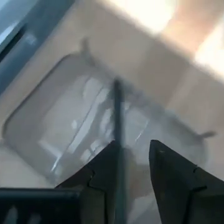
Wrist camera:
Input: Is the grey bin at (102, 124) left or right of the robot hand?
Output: Left
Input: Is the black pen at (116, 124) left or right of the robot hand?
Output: Left
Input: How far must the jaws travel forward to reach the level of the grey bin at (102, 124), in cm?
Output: 8.0 cm
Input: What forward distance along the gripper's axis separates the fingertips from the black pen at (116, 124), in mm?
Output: 80 mm
